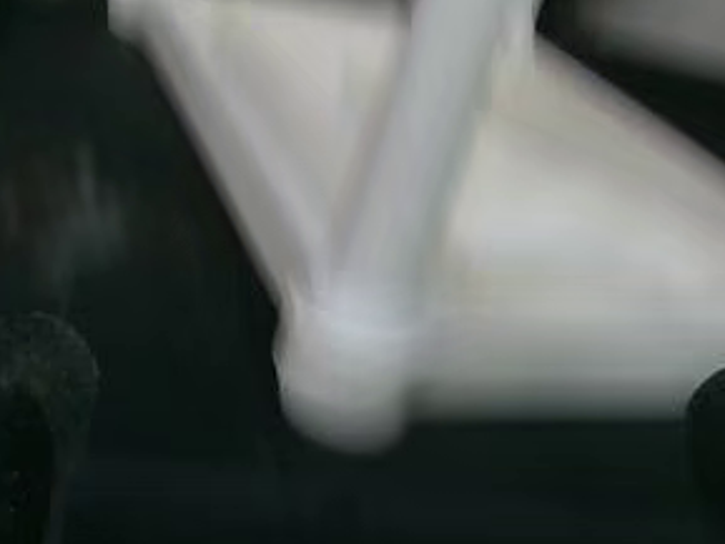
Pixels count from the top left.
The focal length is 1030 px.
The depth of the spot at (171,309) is 17.3 in.
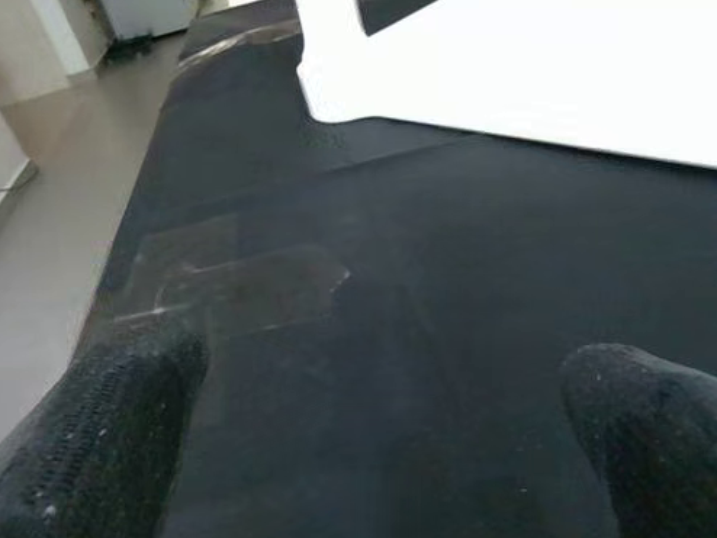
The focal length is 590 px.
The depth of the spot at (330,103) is 15.8 in.
